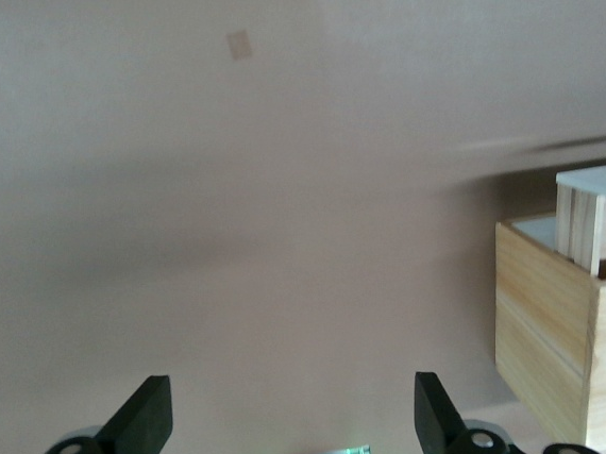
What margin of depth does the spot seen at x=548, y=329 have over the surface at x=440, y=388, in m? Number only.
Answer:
0.340
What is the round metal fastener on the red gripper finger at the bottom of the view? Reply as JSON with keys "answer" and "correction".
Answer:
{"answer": "It looks like a screw or bolt.", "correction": "The gripper finger is black, not red."}
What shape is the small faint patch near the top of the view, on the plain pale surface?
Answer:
It is roughly square.
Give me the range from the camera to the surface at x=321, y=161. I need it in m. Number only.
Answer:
0.522
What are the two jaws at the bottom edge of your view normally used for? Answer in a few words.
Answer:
Gripping and holding objects
